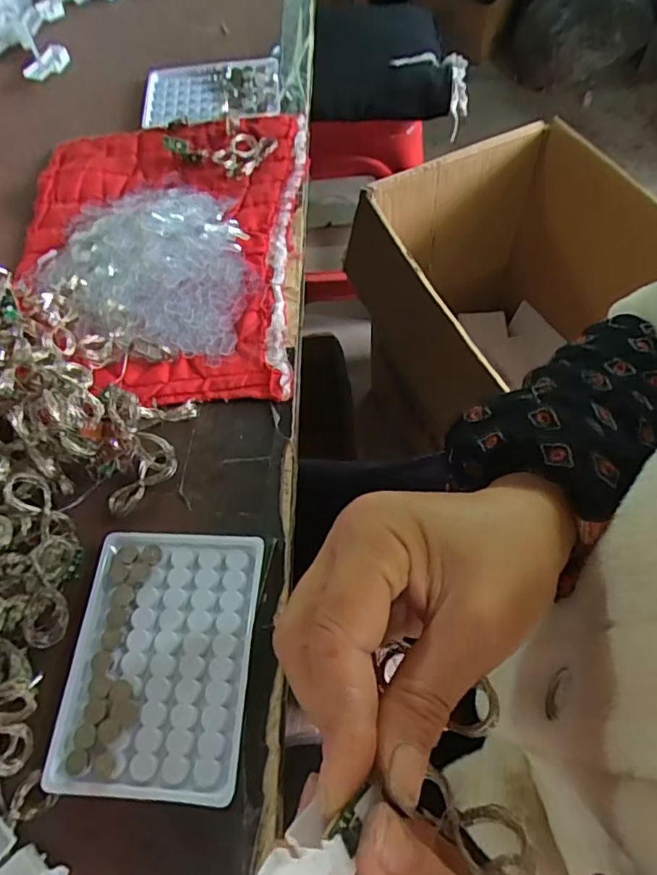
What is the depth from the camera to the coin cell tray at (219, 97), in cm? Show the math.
Edge pixels: (143, 101), (279, 85)
Actual size across the view ≈ 13.3 cm
Apparent size = √((279 − 143)² + (101 − 85)²) = 137 px
Focal length ≈ 560 px
Distance from the camera = focal length × actual size ÷ apparent size = 560 × 13.3 ÷ 137 = 54.4 cm
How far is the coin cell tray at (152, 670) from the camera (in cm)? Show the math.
Edge pixels: (166, 533), (133, 800)
Actual size across the view ≈ 14.4 cm
Apparent size = √((166 − 133)² + (800 − 533)²) = 269 px
Distance from the camera = focal length × actual size ÷ apparent size = 560 × 14.4 ÷ 269 = 30.0 cm
